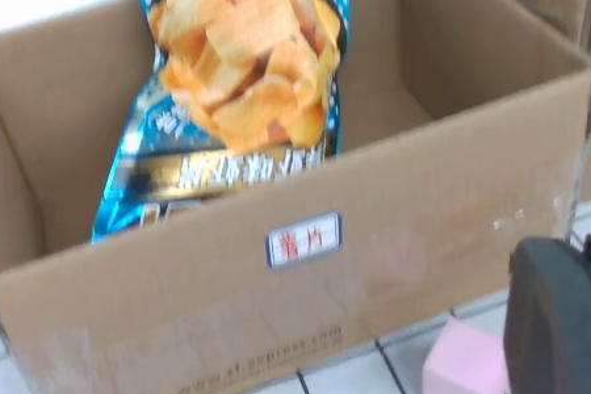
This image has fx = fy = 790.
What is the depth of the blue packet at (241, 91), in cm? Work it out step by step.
True size ≈ 12.2 cm
Opposite edges: (149, 77), (339, 107)
Size in the image = sqrt((339 - 149)^2 + (107 - 77)^2) = 192 px
Distance = focal length * true size / size in the image = 790 * 12.2 / 192 = 50.2 cm
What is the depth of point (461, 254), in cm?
43.1
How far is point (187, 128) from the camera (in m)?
0.47
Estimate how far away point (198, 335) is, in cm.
39.4
